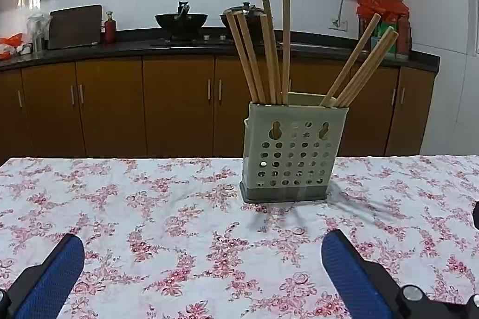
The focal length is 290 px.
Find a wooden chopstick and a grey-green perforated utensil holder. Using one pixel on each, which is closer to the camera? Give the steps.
Wooden chopstick: at (231, 21), depth ≈ 26.3 cm
Grey-green perforated utensil holder: at (290, 149), depth ≈ 36.8 cm
Depths: 26.3 < 36.8
Answer: wooden chopstick
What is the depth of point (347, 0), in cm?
181.7
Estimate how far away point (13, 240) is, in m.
0.30
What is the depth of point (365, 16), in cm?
175.3
